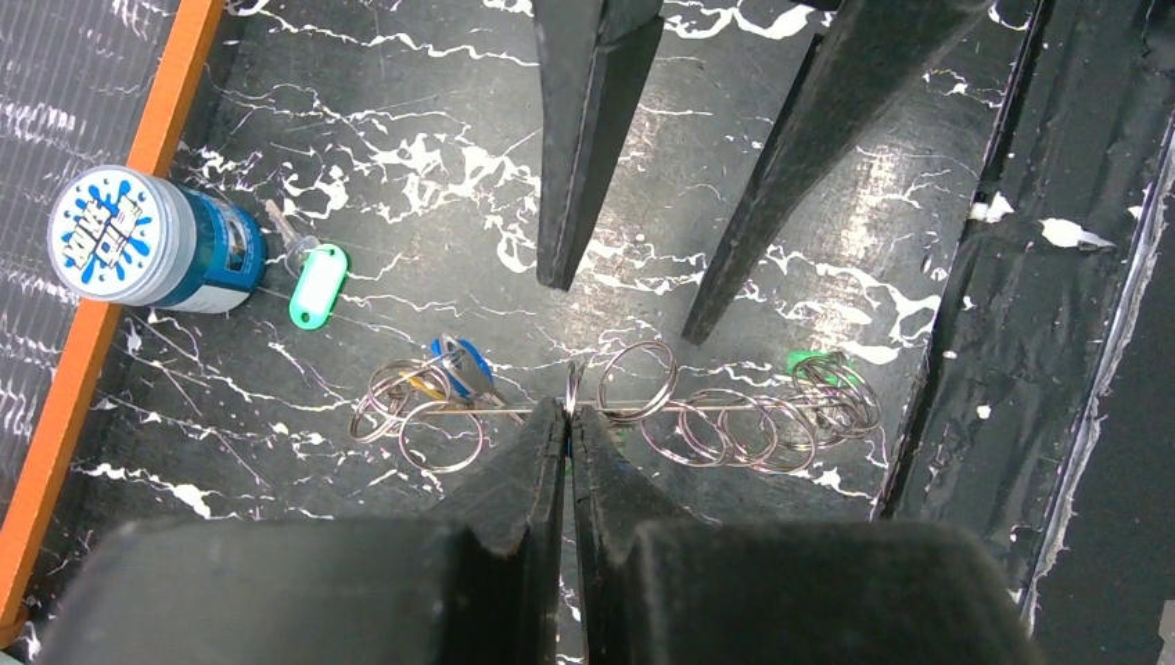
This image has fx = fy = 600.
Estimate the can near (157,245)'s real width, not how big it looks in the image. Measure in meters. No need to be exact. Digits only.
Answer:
0.06
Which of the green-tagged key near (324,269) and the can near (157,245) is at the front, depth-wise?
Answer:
can
